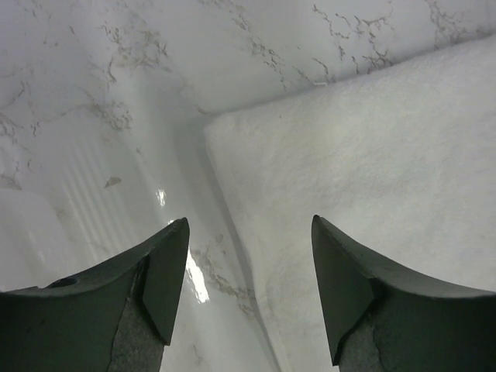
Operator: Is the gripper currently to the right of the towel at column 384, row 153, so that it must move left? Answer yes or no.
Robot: no
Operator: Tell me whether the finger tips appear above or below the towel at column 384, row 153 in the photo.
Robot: below
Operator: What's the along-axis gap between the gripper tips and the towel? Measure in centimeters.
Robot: 8.5 cm
